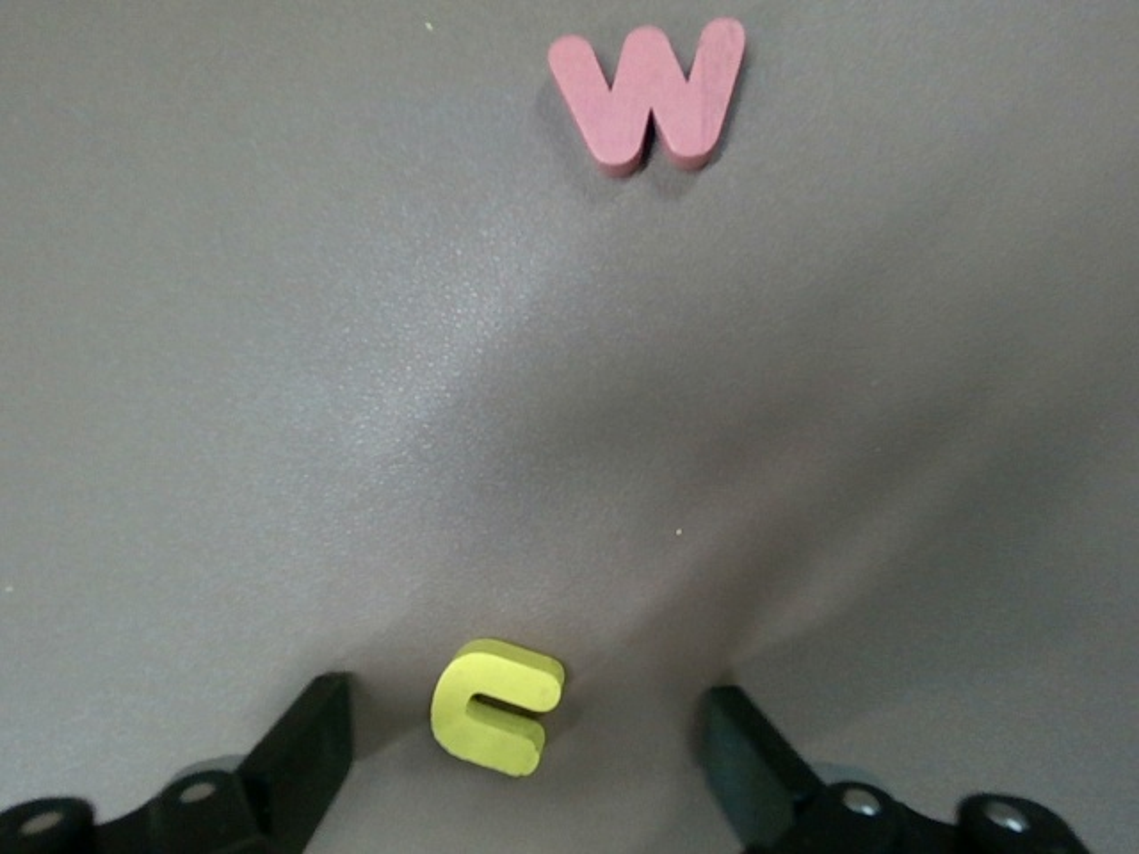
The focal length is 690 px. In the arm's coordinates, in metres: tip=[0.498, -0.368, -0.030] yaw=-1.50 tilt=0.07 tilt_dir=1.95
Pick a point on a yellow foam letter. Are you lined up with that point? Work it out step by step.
Yellow foam letter: pixel (481, 733)
Going straight down, the gripper lands at: (532, 695)
Error right in the picture ~ -0.007 m
Error up in the picture ~ 0.004 m
Picture right, in the arm's axes = (cos(yaw), sin(yaw)) = (cos(-1.50), sin(-1.50)) = (0.071, -0.997)
Picture up, in the arm's axes = (-sin(yaw), cos(yaw)) = (0.997, 0.071)
Move = error right * picture right + error up * picture up = -0.007 * (0.071, -0.997) + 0.004 * (0.997, 0.071) = (0.003, 0.007) m
Goal = tip + move = (0.498, -0.368) + (0.003, 0.007) = (0.501, -0.361) m
Distance to move = sqrt(0.003**2 + 0.007**2) = 0.008 m
Lined up (within 0.02 m)? 0.008 < 0.02, so yes
